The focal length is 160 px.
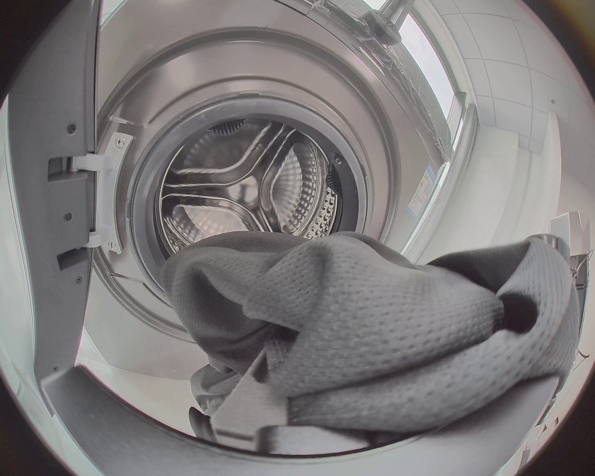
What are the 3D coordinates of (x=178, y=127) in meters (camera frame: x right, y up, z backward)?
(-0.105, 0.097, -0.104)

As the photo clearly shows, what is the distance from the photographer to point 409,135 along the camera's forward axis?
0.20 metres

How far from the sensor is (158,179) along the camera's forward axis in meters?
0.13

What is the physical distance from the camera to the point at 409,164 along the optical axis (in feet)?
0.74

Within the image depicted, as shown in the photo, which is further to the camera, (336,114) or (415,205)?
(415,205)

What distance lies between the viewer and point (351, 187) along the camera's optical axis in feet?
0.71

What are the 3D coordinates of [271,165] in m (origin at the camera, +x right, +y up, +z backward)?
(-0.073, 0.196, -0.417)

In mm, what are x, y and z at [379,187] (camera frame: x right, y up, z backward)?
(129, 78, -232)

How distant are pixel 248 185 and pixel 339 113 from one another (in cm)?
31.9

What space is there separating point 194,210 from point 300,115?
389 mm

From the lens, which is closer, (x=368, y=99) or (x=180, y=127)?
(x=180, y=127)

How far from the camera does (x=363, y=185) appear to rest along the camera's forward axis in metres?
0.21

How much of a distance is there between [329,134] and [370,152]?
7.5 cm

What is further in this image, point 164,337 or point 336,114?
point 164,337

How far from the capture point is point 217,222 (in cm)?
43.4

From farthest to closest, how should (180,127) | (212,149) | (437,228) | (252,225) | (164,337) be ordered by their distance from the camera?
(437,228) → (252,225) → (212,149) → (164,337) → (180,127)

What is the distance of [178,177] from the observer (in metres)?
0.34

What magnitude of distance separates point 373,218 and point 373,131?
5.49 inches

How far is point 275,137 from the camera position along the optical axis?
393mm

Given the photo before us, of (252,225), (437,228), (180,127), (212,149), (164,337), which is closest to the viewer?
(180,127)

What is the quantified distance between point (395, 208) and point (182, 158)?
50.0cm

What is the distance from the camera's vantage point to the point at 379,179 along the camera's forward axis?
0.22 meters

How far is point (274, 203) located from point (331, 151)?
31.3 centimetres
